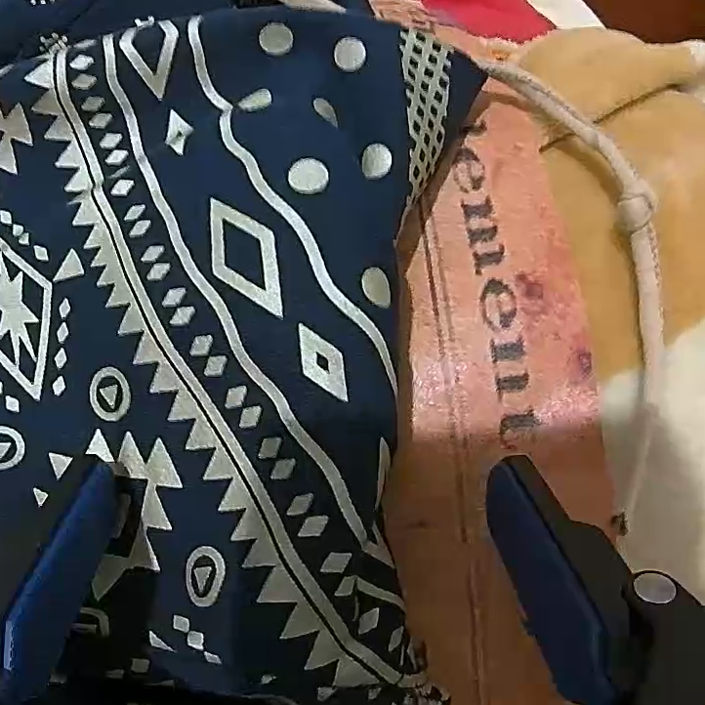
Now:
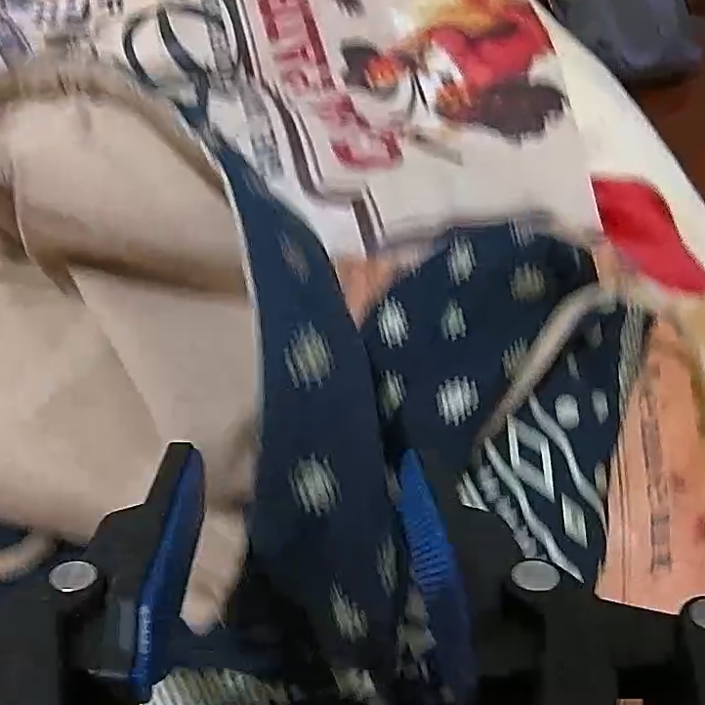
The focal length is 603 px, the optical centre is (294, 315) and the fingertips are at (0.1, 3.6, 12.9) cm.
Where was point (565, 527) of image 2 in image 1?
[303, 360]
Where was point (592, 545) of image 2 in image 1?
[359, 387]
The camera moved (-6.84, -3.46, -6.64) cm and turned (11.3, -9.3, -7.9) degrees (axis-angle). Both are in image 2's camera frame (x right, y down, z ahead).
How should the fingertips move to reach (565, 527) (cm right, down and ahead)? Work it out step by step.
Match in image 1: (303, 360)
Lens distortion: too large to triangulate
Estimated depth ≈ 16.8 cm
Right of the camera ≈ 8.5 cm
Down from the camera ≈ 6.7 cm
Offset = (right, down, depth) − fingertips = (8.5, 6.7, 16.8) − (0.1, 3.6, 12.9) = (8.4, 3.1, 3.9) cm
Between the fingers? no
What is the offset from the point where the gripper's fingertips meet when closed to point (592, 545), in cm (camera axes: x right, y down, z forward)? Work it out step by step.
Match in image 1: (359, 387)
Lens distortion: too large to triangulate
Estimated depth ≈ 16.4 cm
Right of the camera ≈ 9.4 cm
Down from the camera ≈ 7.3 cm
Offset = (right, down, depth) − fingertips = (9.4, 7.3, 16.4) − (0.1, 3.6, 12.9) = (9.3, 3.7, 3.5) cm
Between the fingers? no
